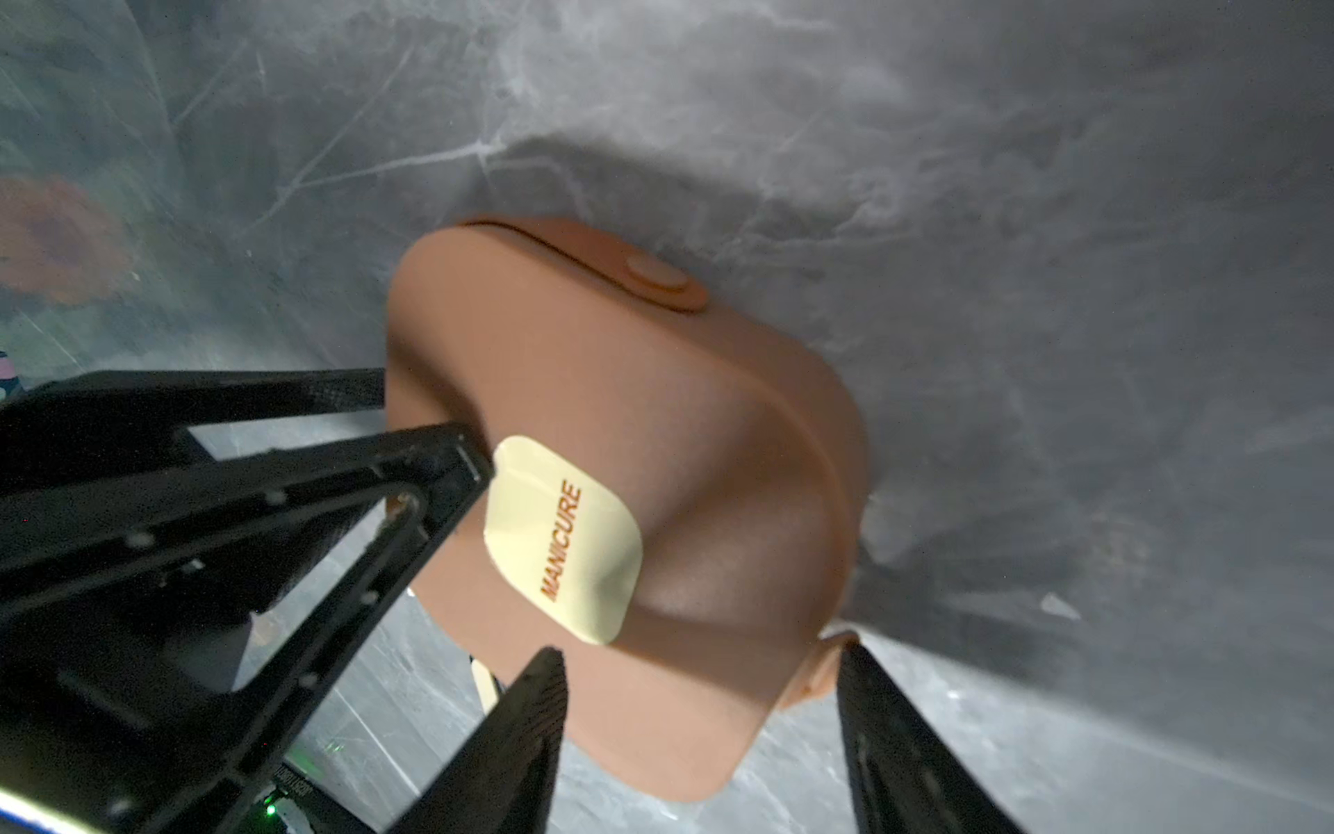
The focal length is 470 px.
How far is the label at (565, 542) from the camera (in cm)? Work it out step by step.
Physical size ≈ 3.8 cm
Opposite edges: (490, 485), (632, 593)
Apparent size = √((632 - 490)² + (593 - 485)²) = 178 px
Depth = focal length · physical size / apparent size = 470 · 3.8 / 178 = 10.0 cm
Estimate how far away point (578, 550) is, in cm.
9.5
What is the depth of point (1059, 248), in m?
0.071
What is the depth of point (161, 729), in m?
0.076
